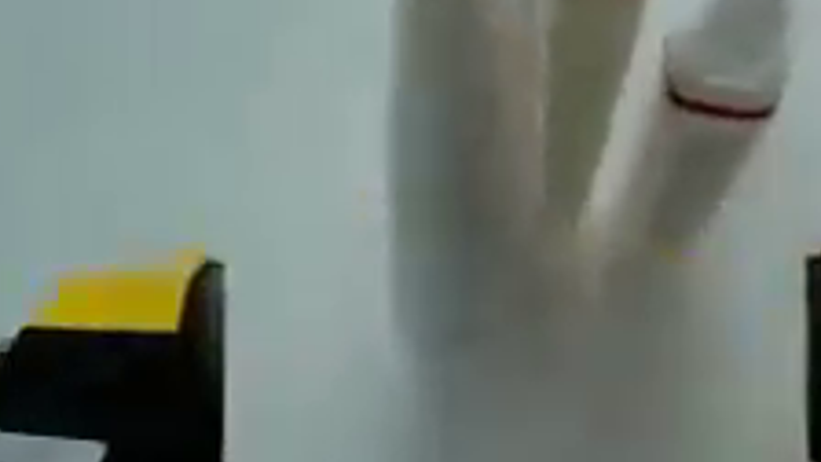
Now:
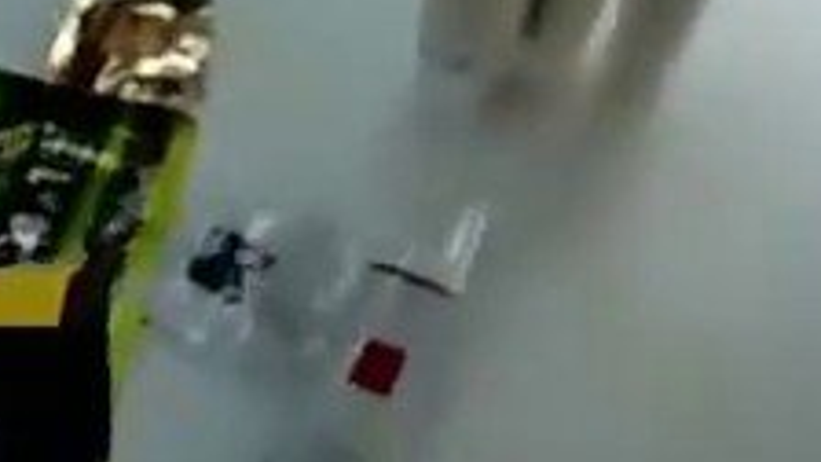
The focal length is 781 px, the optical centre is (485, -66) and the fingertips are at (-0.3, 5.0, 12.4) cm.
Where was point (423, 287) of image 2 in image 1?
out of view
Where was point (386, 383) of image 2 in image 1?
out of view
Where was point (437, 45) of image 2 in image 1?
[429, 328]
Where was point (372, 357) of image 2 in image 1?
out of view
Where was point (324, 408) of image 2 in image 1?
out of view
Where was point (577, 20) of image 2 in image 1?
[575, 189]
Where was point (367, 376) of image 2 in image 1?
out of view
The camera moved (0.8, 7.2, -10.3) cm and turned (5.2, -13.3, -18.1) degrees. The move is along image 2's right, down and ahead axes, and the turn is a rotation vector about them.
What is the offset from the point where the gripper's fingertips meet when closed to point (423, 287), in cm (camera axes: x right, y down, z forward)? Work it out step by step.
Match in image 1: out of view, so can't triangulate
Estimated depth ≈ 19.8 cm
Right of the camera ≈ -1.7 cm
Down from the camera ≈ 9.7 cm
From the fingertips = (right, down, depth) − fingertips = (-1.7, 9.7, 19.8) − (-0.3, 5.0, 12.4) = (-1.4, 4.7, 7.4) cm
Between the fingers? no
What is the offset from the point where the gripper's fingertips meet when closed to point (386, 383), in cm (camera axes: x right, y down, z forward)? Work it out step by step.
Match in image 1: out of view, so can't triangulate
Estimated depth ≈ 17.3 cm
Right of the camera ≈ -2.5 cm
Down from the camera ≈ 11.4 cm
From the fingertips = (right, down, depth) − fingertips = (-2.5, 11.4, 17.3) − (-0.3, 5.0, 12.4) = (-2.2, 6.4, 4.9) cm
Between the fingers? no
